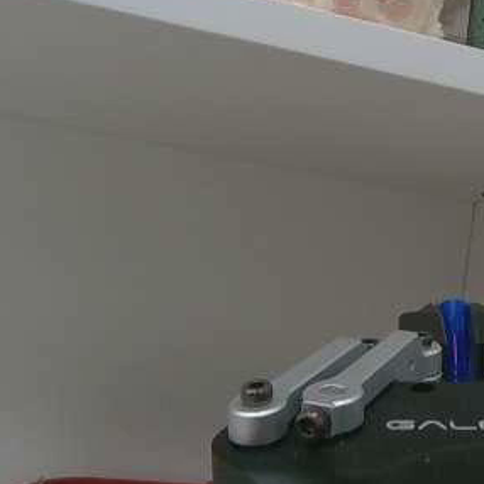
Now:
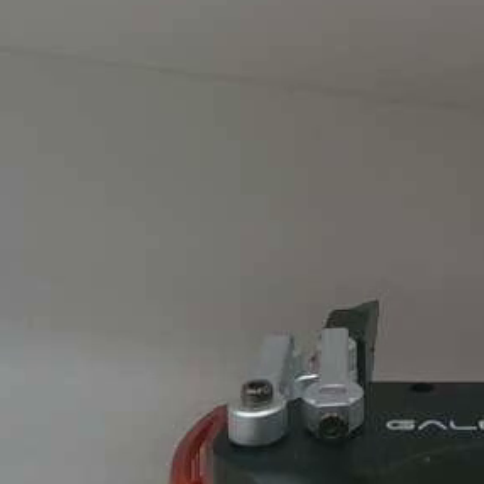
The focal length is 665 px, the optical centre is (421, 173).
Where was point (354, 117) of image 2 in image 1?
[211, 177]
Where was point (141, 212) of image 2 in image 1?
out of view
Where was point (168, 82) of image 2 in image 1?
[9, 127]
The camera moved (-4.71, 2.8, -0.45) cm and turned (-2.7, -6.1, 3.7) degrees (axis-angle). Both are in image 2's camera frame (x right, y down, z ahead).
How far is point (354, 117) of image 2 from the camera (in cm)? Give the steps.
Match in image 1: (211, 177)
Lens distortion: small
With the camera's turn undone = (211, 177) rotated by (2.7, 6.1, -3.7) degrees = (286, 157)
Shift in x = 286 - 354 = -68 px
Pixels from centre = 286 - 421 = -135 px
Depth = (focal length · move right - pixels from centre · move ahead) / shift = (665 · (-4.71) - (-135) · (-0.45)) / (-68) = (-3132.15 - 60.75) / (-68) = -3192.9 / (-68) = 47.0 cm
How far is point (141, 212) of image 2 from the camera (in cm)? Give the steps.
Match in image 1: out of view, so can't triangulate
Depth by eye ≈ 43.4 cm
